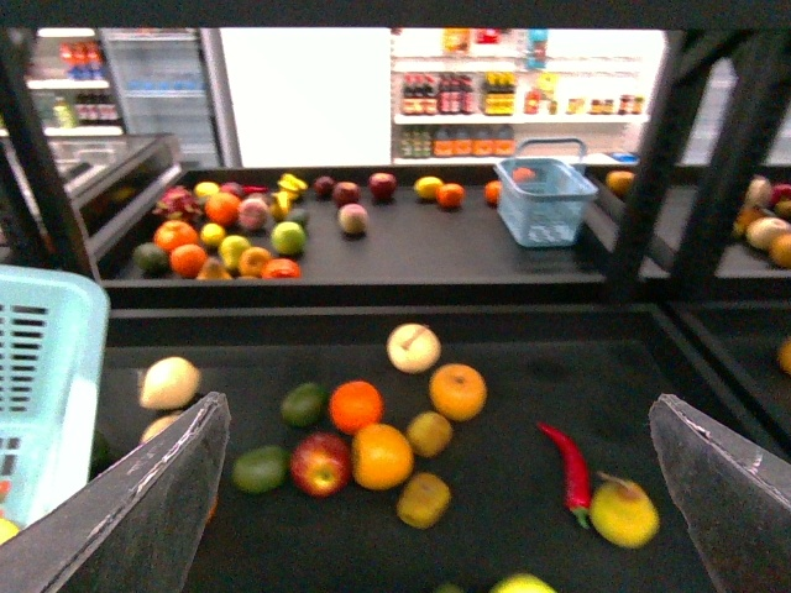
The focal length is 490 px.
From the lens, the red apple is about 66.9cm away.
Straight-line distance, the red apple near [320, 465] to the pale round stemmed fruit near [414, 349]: 30.5cm.
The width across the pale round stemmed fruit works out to 10.0cm.
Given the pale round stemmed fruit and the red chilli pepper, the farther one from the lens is the pale round stemmed fruit.
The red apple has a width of 8.4cm.
